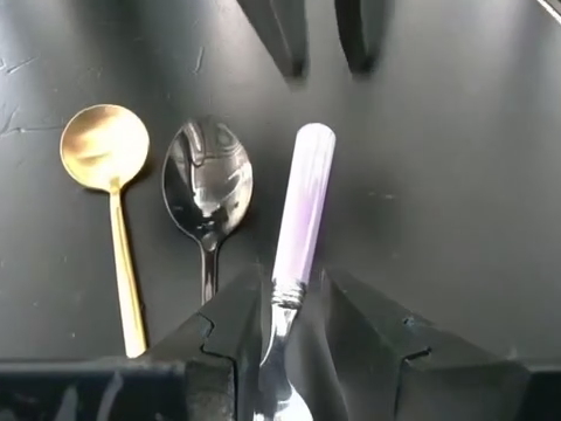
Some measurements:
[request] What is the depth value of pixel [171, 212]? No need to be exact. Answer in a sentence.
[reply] In this image, the depth of pixel [171, 212] is roughly 0.15 m.
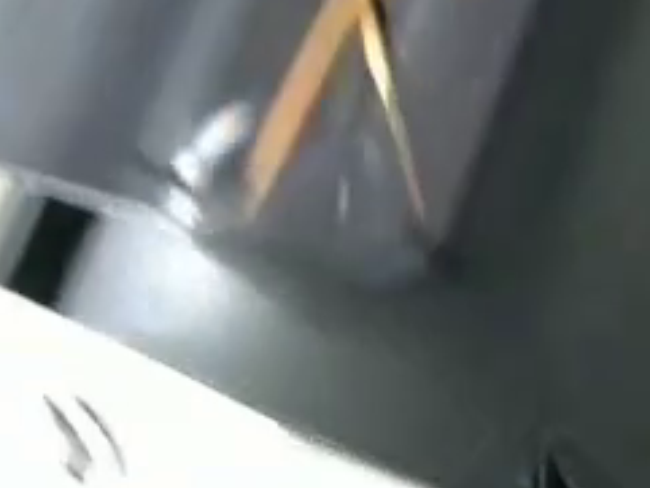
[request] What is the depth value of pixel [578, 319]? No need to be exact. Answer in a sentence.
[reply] In this image, the depth of pixel [578, 319] is roughly 0.22 m.
